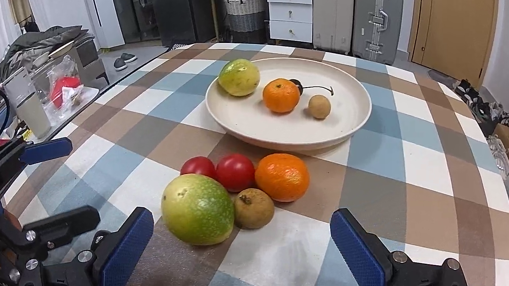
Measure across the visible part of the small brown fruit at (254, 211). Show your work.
Real size ≈ 2.8 cm
Opposite edges: (254, 188), (254, 228)
Apparent size = 228 - 188 = 40 px
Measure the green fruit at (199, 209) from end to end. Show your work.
Real size ≈ 4.7 cm
Opposite edges: (161, 209), (234, 209)
Apparent size = 234 - 161 = 73 px
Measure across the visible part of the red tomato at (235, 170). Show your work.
Real size ≈ 3.0 cm
Opposite edges: (235, 153), (235, 191)
Apparent size = 191 - 153 = 38 px
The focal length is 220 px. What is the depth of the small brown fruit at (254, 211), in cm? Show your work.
Depth = focal length · real size / apparent size = 220 · 2.8 / 40 = 15.4 cm
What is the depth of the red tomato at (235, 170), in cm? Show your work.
Depth = focal length · real size / apparent size = 220 · 3.0 / 38 = 17.4 cm
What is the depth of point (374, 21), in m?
1.11
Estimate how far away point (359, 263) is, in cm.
7.3
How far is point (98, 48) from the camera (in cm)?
278.0
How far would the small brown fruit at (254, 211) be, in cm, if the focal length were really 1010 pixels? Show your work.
Depth = focal length · real size / apparent size = 1010 · 2.8 / 40 = 70.7 cm
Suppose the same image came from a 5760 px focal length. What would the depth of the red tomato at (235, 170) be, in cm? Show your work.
Depth = focal length · real size / apparent size = 5760 · 3.0 / 38 = 454.7 cm
